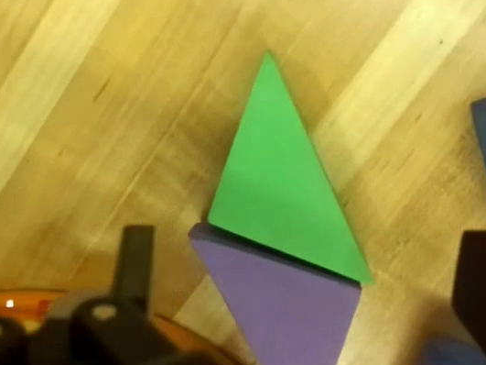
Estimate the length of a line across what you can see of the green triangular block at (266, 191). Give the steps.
Physical size ≈ 5.2 cm
Endpoints: (208, 218), (321, 167)
Size in pixels = √((321 - 208)² + (218 - 167)²) = 124 px
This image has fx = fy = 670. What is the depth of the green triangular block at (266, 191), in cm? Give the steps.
Depth = focal length × physical size / size in pixels = 670 × 5.2 / 124 = 28.1 cm
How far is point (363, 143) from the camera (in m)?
0.30
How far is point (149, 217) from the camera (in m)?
0.32
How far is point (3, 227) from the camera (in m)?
0.34
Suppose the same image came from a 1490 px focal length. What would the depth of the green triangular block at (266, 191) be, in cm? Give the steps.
Depth = focal length × physical size / size in pixels = 1490 × 5.2 / 124 = 62.5 cm
